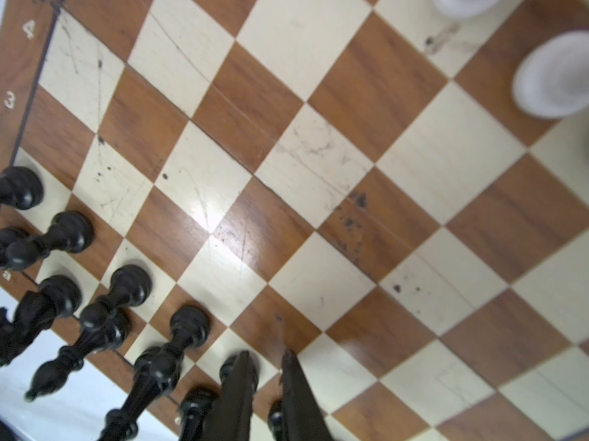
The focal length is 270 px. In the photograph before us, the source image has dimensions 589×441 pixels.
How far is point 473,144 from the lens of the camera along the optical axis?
2.93 inches

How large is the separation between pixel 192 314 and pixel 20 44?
0.10 metres

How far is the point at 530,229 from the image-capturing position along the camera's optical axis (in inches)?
3.13

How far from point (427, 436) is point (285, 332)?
62mm

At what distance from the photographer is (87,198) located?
0.300 feet

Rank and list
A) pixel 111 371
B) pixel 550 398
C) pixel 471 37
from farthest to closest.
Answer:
pixel 111 371 > pixel 550 398 > pixel 471 37

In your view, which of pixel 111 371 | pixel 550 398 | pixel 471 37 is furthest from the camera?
pixel 111 371

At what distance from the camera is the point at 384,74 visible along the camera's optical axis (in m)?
0.07

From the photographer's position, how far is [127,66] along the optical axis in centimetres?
7.6

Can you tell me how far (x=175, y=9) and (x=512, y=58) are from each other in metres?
0.09

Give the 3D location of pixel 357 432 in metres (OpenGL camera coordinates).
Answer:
(0.023, -0.077, -0.109)

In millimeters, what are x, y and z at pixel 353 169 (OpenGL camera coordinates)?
(16, 14, -79)

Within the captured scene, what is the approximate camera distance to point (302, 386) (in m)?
0.08

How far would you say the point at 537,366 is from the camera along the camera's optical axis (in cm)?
9.2

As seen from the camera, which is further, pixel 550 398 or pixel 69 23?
pixel 550 398

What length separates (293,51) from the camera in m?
0.07

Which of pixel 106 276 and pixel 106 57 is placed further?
pixel 106 276

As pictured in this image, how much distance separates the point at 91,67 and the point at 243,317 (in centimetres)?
9.5

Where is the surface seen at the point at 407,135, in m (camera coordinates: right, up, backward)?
(0.030, 0.022, -0.075)

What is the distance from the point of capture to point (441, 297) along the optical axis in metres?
0.09

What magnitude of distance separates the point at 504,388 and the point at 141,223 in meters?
0.13

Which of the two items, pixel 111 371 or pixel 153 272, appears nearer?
pixel 153 272

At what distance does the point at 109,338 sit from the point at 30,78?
0.308ft
